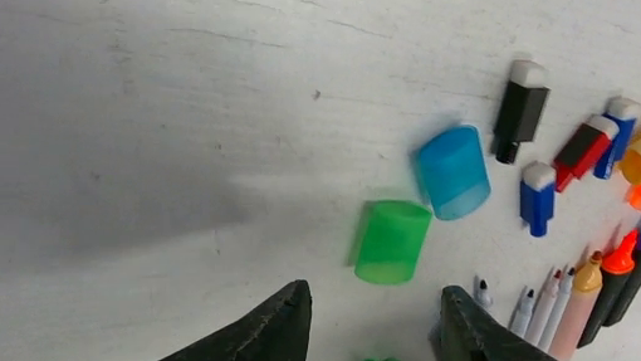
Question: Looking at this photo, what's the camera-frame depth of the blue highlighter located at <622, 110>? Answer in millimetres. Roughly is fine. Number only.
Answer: 234

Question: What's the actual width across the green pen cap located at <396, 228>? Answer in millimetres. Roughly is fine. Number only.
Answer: 24

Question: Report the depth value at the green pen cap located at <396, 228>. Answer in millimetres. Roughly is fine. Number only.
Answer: 188

